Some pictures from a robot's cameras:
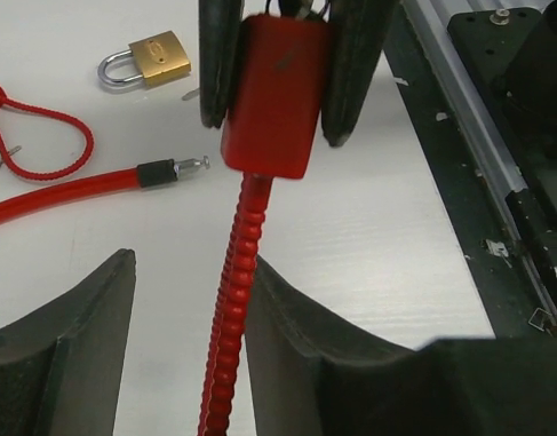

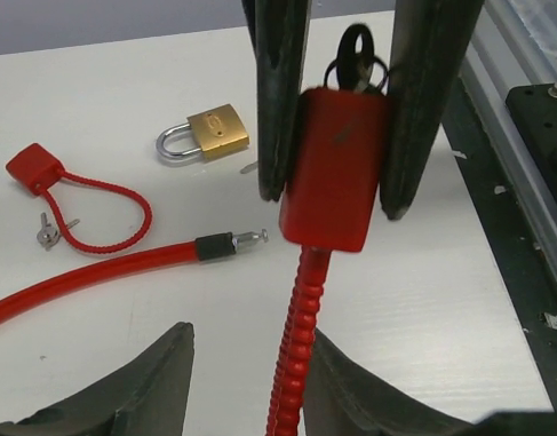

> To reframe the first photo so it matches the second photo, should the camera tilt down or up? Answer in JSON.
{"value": "up"}
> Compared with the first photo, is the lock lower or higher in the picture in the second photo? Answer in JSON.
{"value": "lower"}
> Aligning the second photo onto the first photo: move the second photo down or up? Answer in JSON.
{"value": "up"}
